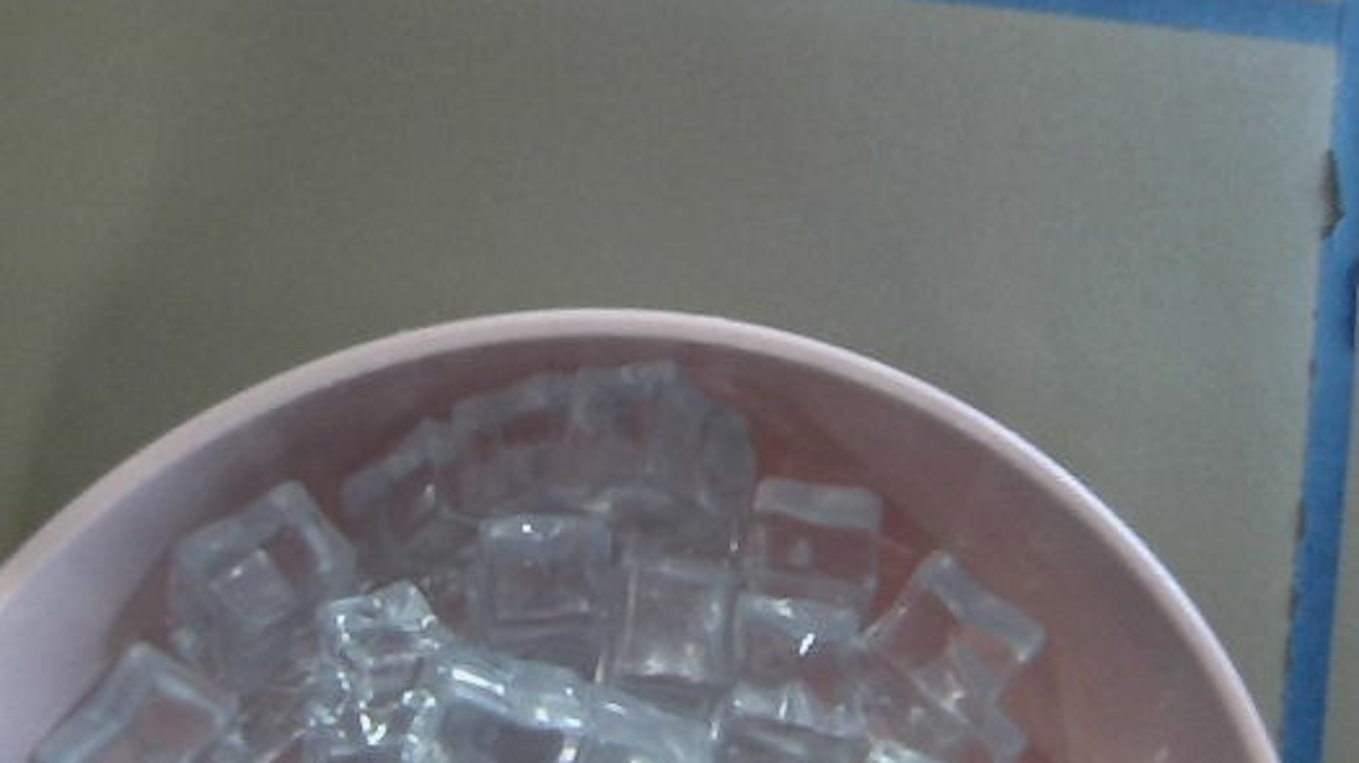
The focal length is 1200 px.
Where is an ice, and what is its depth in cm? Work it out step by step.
Pixel: (814, 534)
Edges: (749, 533), (876, 557)
Span in pixels = √((876 - 749)² + (557 - 533)²) = 129 px
Actual span ≈ 2.3 cm
Distance = focal length × actual span / span in pixels = 1200 × 2.3 / 129 = 21.4 cm
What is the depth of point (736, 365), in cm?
16.8
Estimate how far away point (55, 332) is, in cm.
24.5
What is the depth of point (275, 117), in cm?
24.9
